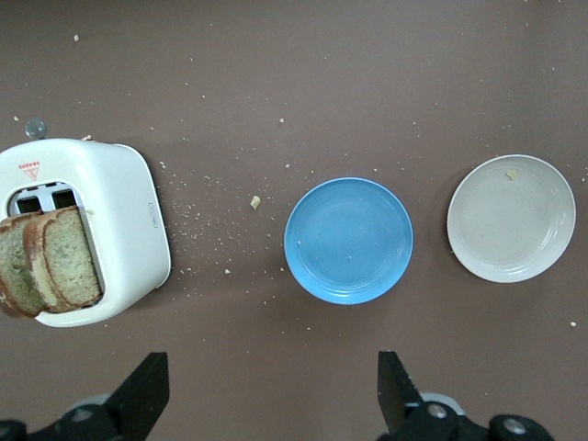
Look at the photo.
Operator: Which side should the gripper move toward to increase its distance from the toaster?
Robot: right
Operator: Judging by the image, which way, down or up, should the slice go to reach the toaster?
Robot: up
Operator: Taking the blue plate at [347, 238] as the fixed target, in which direction, right or left, must the toaster travel within the frame?
Robot: right
Operator: Is the slice to be moved right or left in the image to line up with the gripper, which stays still?
Robot: right
Operator: Does the blue plate at [347, 238] lie farther from the camera than the slice, or closer to it?
Robot: farther
